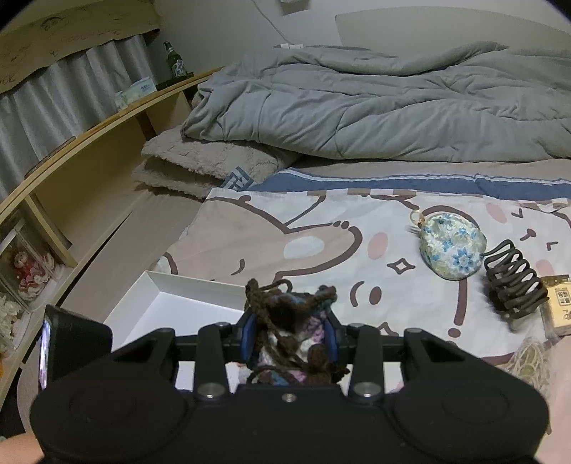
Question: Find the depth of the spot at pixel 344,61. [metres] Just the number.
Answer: 0.67

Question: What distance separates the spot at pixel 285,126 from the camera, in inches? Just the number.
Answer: 22

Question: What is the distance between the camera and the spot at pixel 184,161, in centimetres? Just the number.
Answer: 62

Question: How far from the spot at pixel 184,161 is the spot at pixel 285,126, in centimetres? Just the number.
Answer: 27

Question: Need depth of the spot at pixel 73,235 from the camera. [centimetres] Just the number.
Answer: 70

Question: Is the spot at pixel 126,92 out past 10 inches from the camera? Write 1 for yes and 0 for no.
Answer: 1

